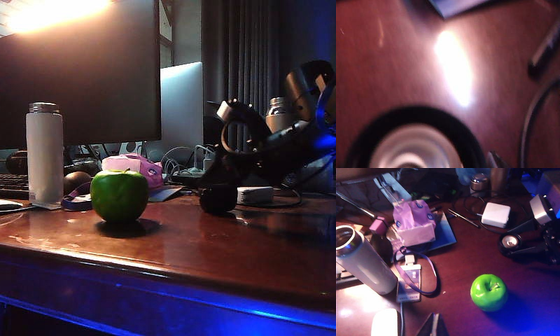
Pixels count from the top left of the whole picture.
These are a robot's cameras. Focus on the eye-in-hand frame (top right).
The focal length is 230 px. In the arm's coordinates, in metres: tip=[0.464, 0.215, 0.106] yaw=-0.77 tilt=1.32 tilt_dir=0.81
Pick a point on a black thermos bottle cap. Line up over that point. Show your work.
Black thermos bottle cap: at (413, 148)
Going straight down, the gripper lands at: (400, 162)
Gap right in the picture ≈ 0.006 m
Gap up in the picture ≈ 0.006 m
Picture right, in the arm's axes = (cos(yaw), sin(yaw)) = (cos(-0.77), sin(-0.77)) = (0.718, -0.696)
Picture up, in the arm's axes = (-sin(yaw), cos(yaw)) = (0.696, 0.718)
Move = gap right * picture right + gap up * picture up = 0.006 * (0.718, -0.696) + 0.006 * (0.696, 0.718) = (0.008, 0.000) m
New position = tip + move = (0.464, 0.215) + (0.008, 0.000) = (0.472, 0.215) m
Distance to move = sqrt(0.008^2 + 0.000^2) = 0.008 m
Lined up before the move (within 0.02 m)? 0.008 < 0.02, so yes
